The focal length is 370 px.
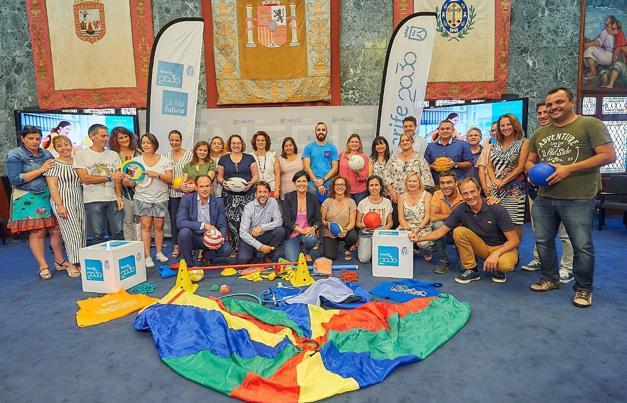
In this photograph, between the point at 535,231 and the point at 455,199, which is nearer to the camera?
the point at 535,231

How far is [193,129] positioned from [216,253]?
2457mm

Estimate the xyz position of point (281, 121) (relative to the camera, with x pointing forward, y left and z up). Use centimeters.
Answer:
(605, 53, 131)

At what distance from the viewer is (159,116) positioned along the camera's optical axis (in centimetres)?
551

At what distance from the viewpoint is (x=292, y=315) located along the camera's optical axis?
268 centimetres

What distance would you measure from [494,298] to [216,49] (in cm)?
571

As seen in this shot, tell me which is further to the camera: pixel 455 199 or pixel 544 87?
pixel 544 87

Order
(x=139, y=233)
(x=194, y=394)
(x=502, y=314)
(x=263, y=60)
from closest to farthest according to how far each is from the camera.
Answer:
1. (x=194, y=394)
2. (x=502, y=314)
3. (x=139, y=233)
4. (x=263, y=60)

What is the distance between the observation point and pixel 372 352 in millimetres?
2166

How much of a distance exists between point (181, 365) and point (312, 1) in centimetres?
602

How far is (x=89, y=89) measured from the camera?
21.2 ft

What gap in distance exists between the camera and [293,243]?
4.26m

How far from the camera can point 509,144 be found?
3.71 metres

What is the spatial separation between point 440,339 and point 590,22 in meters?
7.15

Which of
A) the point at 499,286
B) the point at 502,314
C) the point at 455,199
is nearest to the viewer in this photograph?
the point at 502,314

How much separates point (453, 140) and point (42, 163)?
4643 millimetres

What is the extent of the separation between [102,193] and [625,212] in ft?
24.9

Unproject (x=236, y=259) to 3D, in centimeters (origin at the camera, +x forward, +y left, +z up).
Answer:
(446, 93, -70)

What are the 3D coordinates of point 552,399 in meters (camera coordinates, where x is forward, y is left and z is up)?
(1.77, -1.15, -0.95)

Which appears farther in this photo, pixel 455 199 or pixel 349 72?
pixel 349 72

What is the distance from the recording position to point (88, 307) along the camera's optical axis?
2.96 m

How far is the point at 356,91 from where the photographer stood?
6629mm

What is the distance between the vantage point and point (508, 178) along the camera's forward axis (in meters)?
3.62
